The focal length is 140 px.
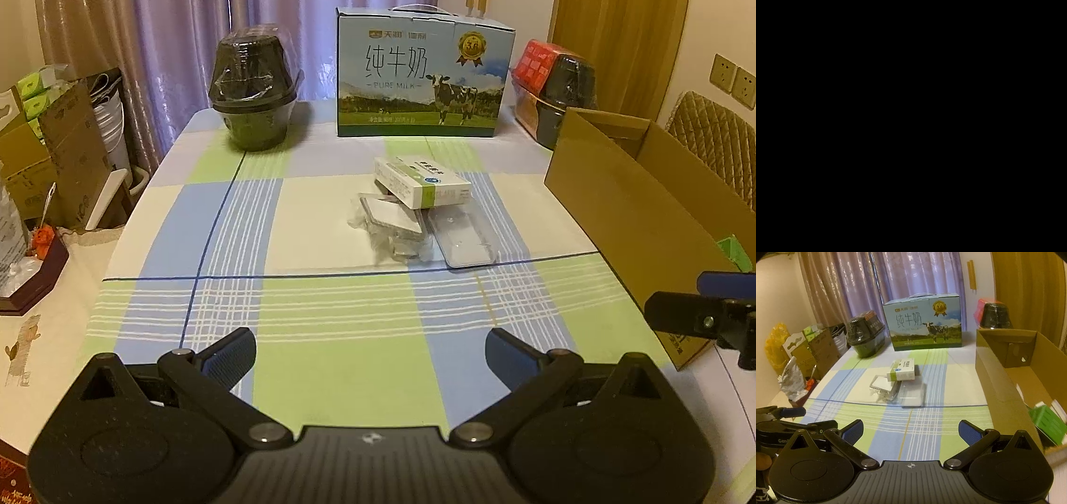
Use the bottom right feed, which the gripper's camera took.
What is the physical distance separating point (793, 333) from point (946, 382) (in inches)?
61.66

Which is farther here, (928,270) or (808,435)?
(928,270)

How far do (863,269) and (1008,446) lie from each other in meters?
1.637

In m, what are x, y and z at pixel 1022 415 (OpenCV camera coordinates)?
(0.137, 0.036, 0.139)

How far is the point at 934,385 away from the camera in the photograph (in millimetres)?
393

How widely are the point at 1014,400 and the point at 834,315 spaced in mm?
1908

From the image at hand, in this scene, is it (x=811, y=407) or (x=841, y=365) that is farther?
(x=841, y=365)

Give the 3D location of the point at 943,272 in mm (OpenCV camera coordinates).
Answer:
(295, -1046, 997)

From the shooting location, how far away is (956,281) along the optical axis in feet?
3.397

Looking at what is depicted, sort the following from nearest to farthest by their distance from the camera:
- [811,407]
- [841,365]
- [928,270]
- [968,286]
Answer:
[811,407] → [841,365] → [968,286] → [928,270]

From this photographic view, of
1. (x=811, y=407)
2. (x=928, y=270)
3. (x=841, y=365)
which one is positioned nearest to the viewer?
(x=811, y=407)

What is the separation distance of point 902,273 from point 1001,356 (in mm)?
1292

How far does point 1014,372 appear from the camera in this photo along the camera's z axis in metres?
0.361

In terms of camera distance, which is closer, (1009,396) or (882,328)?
(1009,396)

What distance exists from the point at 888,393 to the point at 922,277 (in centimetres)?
127.5

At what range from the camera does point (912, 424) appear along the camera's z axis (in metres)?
0.314

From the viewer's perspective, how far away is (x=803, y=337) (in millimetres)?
1180

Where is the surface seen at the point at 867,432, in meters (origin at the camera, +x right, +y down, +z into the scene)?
(-0.101, 0.107, 0.313)

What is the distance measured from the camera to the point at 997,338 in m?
0.328

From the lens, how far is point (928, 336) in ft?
1.690

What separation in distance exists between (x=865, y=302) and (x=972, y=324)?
1084mm

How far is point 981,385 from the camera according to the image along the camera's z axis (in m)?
0.358

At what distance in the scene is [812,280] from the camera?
1.134 meters
